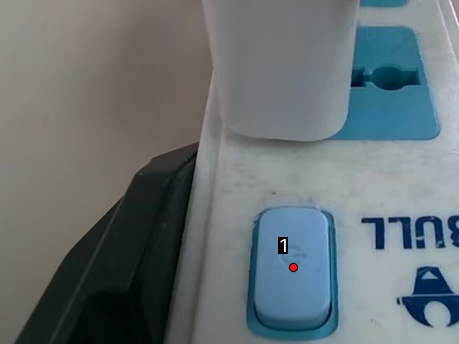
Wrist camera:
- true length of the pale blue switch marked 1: 1.9 centimetres.
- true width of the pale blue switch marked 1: 1.2 centimetres.
